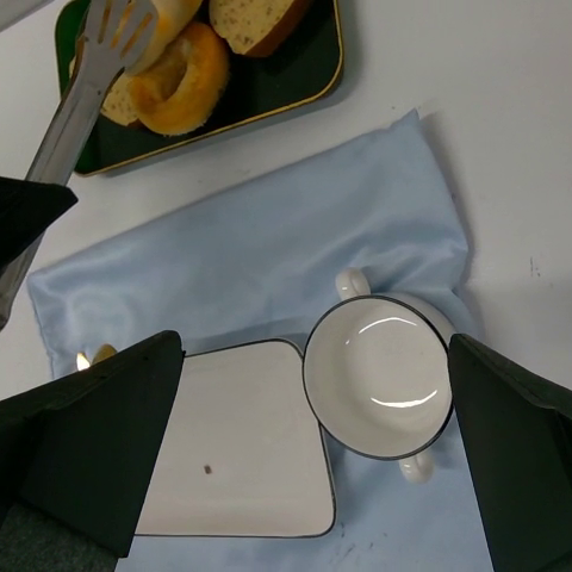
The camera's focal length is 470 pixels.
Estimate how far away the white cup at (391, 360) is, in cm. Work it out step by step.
Actual size ~ 11.1 cm
Endpoints: (349, 448), (420, 300)
Size in the image = sqrt((420 - 349)**2 + (448 - 300)**2) = 164 px
Depth = focal length * actual size / size in the image = 470 * 11.1 / 164 = 31.8 cm
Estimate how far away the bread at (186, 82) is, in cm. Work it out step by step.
Actual size ~ 9.3 cm
Endpoints: (143, 123), (225, 47)
Size in the image = sqrt((225 - 143)**2 + (123 - 47)**2) = 112 px
Depth = focal length * actual size / size in the image = 470 * 9.3 / 112 = 39.0 cm
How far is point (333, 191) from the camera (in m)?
0.354
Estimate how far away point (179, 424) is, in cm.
42.6
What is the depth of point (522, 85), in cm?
31.0
